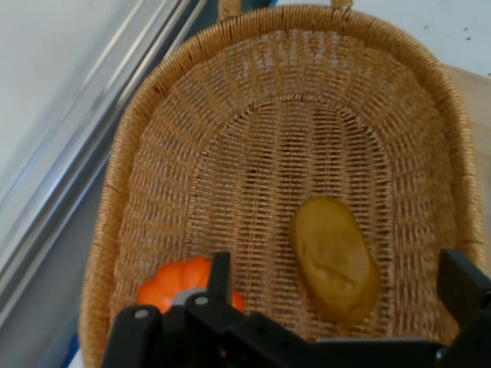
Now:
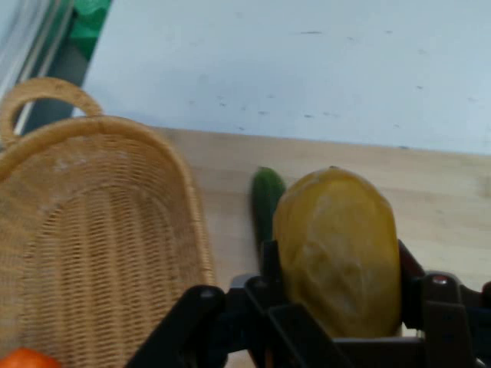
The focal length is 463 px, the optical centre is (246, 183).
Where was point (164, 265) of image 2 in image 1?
[373, 214]
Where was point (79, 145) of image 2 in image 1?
[302, 41]
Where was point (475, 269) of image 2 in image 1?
out of view
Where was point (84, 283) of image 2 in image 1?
[270, 204]
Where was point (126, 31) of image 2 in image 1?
out of view
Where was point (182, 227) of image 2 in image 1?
[413, 174]
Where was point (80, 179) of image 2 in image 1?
[285, 82]
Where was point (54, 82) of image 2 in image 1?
out of view
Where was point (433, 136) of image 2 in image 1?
out of view
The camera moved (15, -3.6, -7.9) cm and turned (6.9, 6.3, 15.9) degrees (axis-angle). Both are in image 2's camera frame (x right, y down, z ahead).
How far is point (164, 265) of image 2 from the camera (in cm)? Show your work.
Match in image 1: (373, 214)
Lens distortion: small
With the camera's turn undone = (373, 214) rotated by (-6.9, -6.3, -15.9) degrees = (332, 240)
Parallax in x = 332 - 164 = 168 px
Pixels from centre = 332 - 246 = 86 px
Depth = (focal length × move right - pixels from centre × move ahead) / parallax = (463 × 15 - 86 × (-7.9)) / 168 = (6945 - (-679.4)) / 168 = 7624.4 / 168 = 45.4 cm
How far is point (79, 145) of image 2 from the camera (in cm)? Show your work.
Match in image 1: (302, 41)
Lens distortion: small
With the camera's turn undone = (302, 41) rotated by (-6.9, -6.3, -15.9) degrees = (218, 97)
Parallax in x = 218 - 79 = 139 px
Pixels from centre = 218 - 246 = -28 px
Depth = (focal length × move right - pixels from centre × move ahead) / parallax = (463 × 15 - (-28) × (-7.9)) / 139 = (6945 - 221.2) / 139 = 6723.8 / 139 = 48.4 cm
